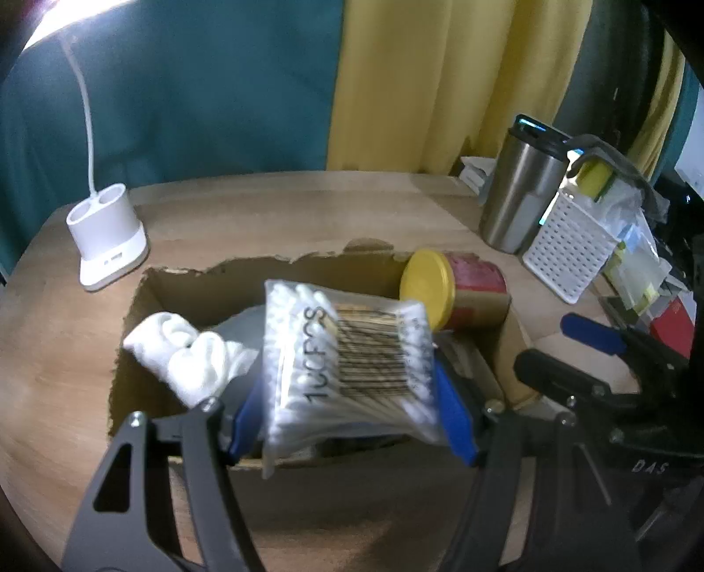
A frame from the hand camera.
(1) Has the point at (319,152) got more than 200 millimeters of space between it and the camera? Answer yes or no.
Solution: Yes.
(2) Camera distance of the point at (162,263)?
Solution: 243 millimeters.
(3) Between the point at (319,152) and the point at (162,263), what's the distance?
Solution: 286 millimeters.
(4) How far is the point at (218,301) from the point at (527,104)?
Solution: 565 millimeters.
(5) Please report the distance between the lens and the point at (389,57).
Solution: 268 millimeters.
